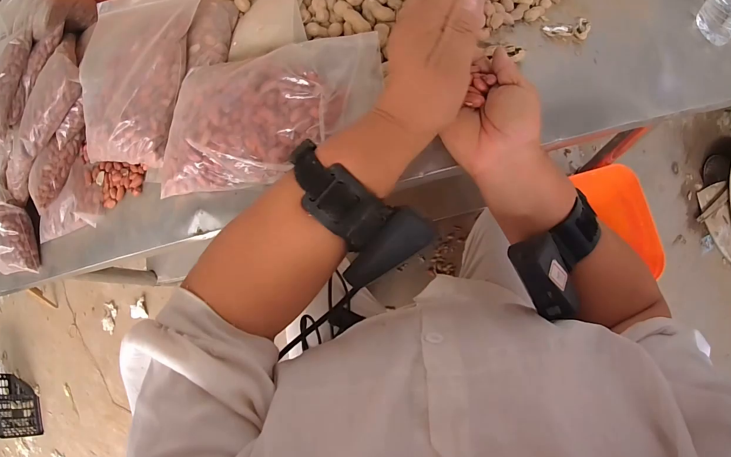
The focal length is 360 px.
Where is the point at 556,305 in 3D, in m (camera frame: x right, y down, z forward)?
(0.139, 0.059, 0.234)

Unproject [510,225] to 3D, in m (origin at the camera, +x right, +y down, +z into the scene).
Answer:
(0.111, -0.001, 0.259)

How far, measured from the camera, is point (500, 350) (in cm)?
20.9

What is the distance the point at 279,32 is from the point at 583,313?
0.396m

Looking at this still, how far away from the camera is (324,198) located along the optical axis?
0.226 metres

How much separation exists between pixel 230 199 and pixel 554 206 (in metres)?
0.291

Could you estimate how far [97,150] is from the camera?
331 millimetres

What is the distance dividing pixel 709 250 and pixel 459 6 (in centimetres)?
156.8

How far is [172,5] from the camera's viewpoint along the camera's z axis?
1.017 feet

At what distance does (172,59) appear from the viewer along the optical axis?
0.318 metres

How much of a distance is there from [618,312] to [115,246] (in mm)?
518

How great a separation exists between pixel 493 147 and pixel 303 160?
0.444 feet

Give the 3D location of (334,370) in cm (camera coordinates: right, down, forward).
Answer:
(-2.0, 9.4, 22.4)

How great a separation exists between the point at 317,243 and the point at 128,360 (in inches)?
6.69

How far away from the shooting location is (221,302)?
0.741 ft

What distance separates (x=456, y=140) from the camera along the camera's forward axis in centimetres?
26.2

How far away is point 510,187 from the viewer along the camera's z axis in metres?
0.246

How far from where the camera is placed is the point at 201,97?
31.0 cm
